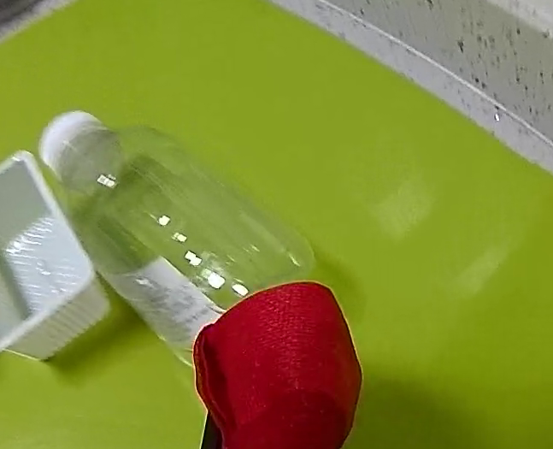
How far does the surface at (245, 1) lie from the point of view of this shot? I'd say 0.341 meters.
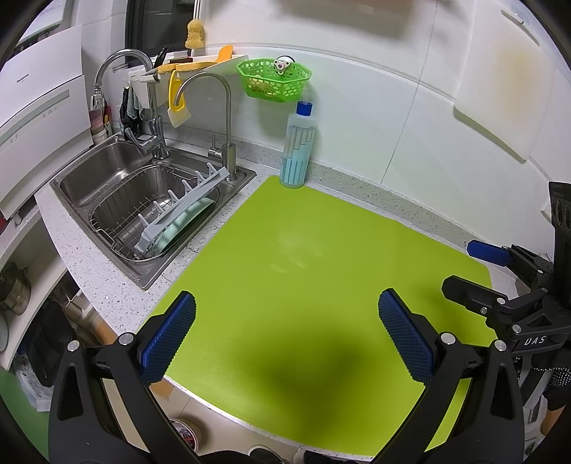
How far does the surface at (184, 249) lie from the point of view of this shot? I'd say 0.376 meters.
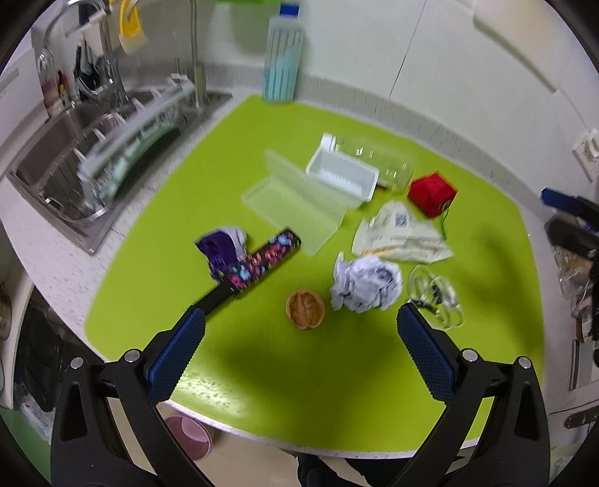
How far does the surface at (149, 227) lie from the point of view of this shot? I'd say 0.225 meters.
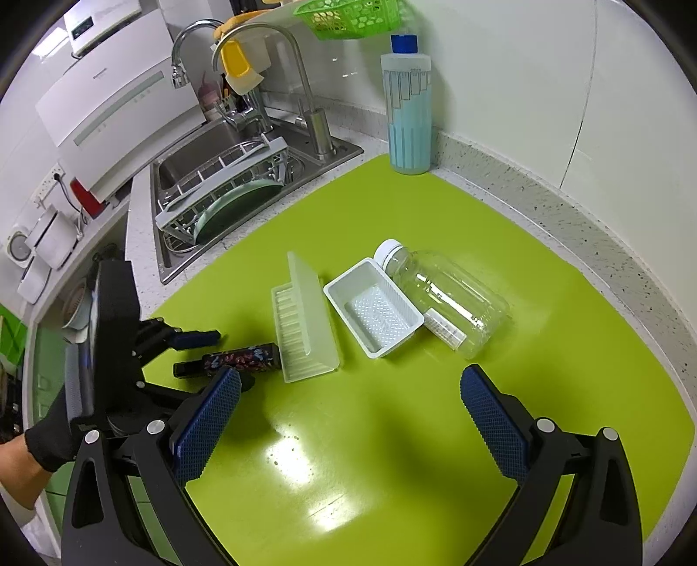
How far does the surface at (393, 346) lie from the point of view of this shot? I'd say 0.201 meters.
